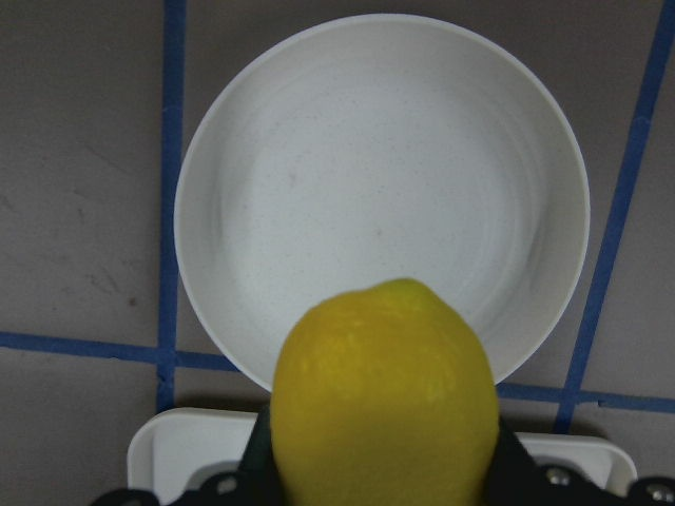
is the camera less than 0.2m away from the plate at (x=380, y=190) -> no
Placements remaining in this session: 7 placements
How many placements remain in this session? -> There are 7 placements remaining in this session.
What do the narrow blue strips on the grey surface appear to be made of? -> The blue strips appear to be made of adhesive tape.
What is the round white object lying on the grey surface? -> It is a shallow dish, such as a plate or a low bowl.
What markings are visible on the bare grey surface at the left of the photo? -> The grey surface bears faint dark scuffs and specks.
